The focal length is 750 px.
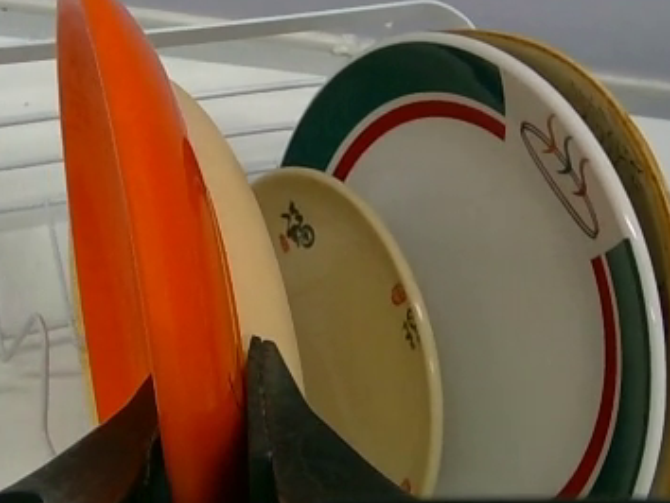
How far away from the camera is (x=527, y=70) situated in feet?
0.687

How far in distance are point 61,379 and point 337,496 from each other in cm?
28.1

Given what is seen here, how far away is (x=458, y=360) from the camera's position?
256 mm

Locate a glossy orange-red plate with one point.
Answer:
(125, 241)

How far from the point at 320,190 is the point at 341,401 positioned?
0.245ft

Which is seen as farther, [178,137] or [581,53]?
[581,53]

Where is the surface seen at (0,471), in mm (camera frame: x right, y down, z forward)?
(-142, 94, 303)

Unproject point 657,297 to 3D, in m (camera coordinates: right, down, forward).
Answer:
(0.075, 0.011, 0.185)

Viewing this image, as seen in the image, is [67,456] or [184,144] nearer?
[67,456]

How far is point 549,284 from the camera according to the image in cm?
22.8

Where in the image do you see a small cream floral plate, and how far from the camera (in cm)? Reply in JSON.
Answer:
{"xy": [352, 316], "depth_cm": 25.9}

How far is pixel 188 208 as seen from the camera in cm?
10.9

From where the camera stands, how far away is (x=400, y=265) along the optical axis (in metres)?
0.230

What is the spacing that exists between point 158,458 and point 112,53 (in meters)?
0.066

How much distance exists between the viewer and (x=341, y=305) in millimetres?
264

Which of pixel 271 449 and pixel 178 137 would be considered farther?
pixel 178 137

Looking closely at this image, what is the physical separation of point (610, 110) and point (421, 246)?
0.306 feet

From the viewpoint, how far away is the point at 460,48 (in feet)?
0.751

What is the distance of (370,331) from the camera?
251mm
